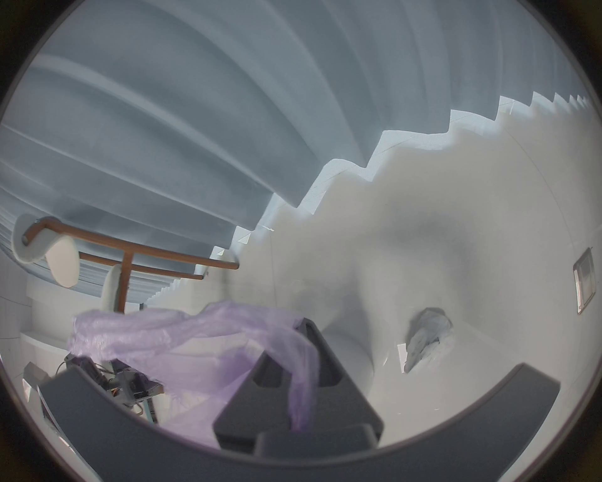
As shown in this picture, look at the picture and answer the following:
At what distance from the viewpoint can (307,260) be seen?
0.435 m

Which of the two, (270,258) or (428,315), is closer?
(428,315)

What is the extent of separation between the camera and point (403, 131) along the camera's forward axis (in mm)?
316

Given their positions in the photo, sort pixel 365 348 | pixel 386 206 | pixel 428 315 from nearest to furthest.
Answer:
pixel 428 315
pixel 365 348
pixel 386 206

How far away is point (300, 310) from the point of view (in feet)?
1.334

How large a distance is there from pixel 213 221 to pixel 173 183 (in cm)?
24.2

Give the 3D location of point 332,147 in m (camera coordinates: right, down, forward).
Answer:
(0.079, -0.231, 0.361)

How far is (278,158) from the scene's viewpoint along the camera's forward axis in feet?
1.130

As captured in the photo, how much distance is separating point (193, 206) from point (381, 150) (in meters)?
0.532

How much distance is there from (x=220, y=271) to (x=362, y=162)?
0.702 m

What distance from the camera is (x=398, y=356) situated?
24.8 centimetres

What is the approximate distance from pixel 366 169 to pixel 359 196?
0.083 m

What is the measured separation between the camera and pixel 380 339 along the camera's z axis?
28.0 cm

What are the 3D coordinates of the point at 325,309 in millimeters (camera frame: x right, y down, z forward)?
(61, 163, 370)

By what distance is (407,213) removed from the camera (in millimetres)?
312

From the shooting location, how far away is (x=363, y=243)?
0.358 meters

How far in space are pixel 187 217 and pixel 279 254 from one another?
0.341 metres

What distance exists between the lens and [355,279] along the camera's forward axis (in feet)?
1.142

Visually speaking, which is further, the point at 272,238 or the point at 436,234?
the point at 272,238

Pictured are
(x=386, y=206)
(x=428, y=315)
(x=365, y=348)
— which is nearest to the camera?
(x=428, y=315)

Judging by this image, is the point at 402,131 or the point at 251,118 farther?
the point at 402,131

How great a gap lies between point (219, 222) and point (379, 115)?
1.983 ft

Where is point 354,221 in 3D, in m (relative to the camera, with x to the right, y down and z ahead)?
(0.133, -0.050, 0.384)
